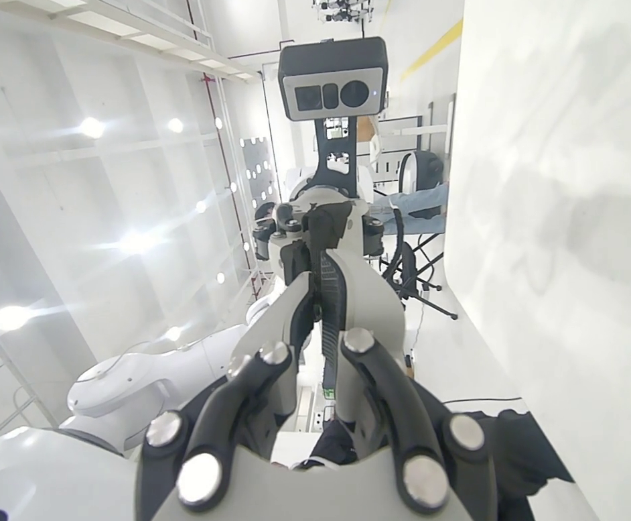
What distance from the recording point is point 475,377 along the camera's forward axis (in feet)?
7.194

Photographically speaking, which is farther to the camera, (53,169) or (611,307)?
(53,169)

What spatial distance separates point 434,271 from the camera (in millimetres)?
3225

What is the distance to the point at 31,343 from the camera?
3.817 m

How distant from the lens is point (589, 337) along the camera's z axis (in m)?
0.194

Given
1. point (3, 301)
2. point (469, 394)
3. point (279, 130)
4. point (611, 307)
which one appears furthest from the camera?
point (279, 130)

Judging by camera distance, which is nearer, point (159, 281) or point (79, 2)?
point (79, 2)

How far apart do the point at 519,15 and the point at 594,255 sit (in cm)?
23.4

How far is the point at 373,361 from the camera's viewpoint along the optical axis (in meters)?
0.080

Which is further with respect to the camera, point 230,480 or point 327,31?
point 327,31

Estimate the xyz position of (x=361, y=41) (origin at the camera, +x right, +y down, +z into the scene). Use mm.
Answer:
(29, -135, 188)

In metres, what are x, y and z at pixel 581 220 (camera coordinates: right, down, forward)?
(0.179, -0.027, 0.201)

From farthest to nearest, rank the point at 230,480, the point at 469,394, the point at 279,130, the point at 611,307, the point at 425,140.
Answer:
the point at 279,130 → the point at 425,140 → the point at 469,394 → the point at 611,307 → the point at 230,480

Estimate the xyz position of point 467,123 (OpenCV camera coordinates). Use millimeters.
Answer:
(201, -180, 396)

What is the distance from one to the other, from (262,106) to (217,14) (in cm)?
175.6

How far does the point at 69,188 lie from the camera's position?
3999mm

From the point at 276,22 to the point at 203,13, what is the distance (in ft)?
4.875

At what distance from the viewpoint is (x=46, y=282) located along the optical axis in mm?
3773

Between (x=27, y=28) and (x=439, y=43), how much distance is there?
4.807 m

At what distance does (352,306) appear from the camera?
100 mm

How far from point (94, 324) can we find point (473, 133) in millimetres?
5149

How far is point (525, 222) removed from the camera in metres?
0.266

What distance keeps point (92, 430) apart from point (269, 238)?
0.428 m
